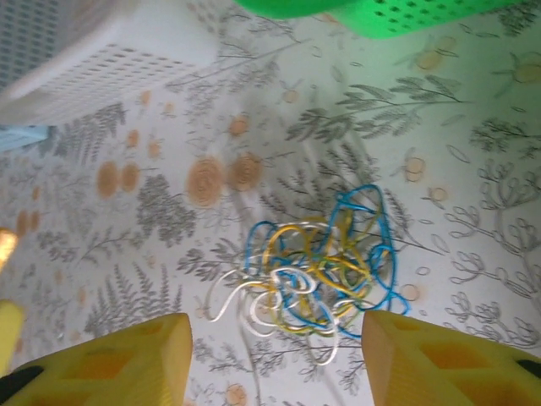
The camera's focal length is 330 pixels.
If you guide a person facing the camera toward the white basket seen at (76,55) by clock directions, with 12 straight ahead, is it closer to 9 o'clock or 3 o'clock?
(1) 3 o'clock
(2) 9 o'clock
(1) 3 o'clock
Would swinging the camera right bring the green basket seen at (374,19) closer to the middle of the image?
(1) no
(2) yes
(2) yes
